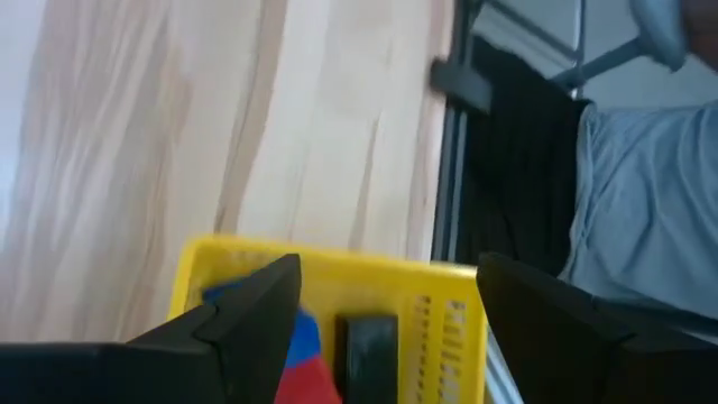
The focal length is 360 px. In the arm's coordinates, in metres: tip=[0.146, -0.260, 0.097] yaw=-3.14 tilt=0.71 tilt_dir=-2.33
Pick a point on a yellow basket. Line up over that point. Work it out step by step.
Yellow basket: at (336, 275)
Spot straight below the gripper: (275, 262)
Gap right in the image ≈ 0.031 m
Gap up in the image ≈ -0.007 m
Image right, in the arm's axes = (cos(yaw), sin(yaw)) = (cos(-3.14), sin(-3.14)) = (-1.000, -0.002)
Image up, in the arm's axes = (-sin(yaw), cos(yaw)) = (0.002, -1.000)
Move = gap right × image right + gap up × image up = 0.031 × (-1.000, -0.002) + (-0.007) × (0.002, -1.000) = (-0.031, 0.007) m
Target = tip + move = (0.146, -0.260) + (-0.031, 0.007) = (0.115, -0.253) m
Length of the move = √((-0.031)² + 0.007²) = 0.032 m
Lined up to begin with (within 0.02 m)? 0.032 ≥ 0.02, so no
